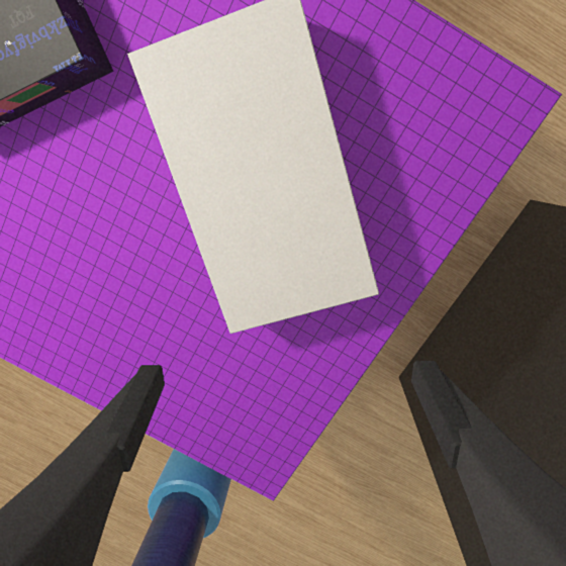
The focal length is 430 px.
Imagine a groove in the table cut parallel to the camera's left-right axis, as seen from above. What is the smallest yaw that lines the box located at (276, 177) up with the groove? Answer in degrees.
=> about 73 deg
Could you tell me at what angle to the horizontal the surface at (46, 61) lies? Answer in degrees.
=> about 0 deg
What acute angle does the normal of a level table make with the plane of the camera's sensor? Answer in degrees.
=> about 73 deg
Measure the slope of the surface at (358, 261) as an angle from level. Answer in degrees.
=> about 0 deg
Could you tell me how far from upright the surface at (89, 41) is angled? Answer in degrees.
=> about 0 deg
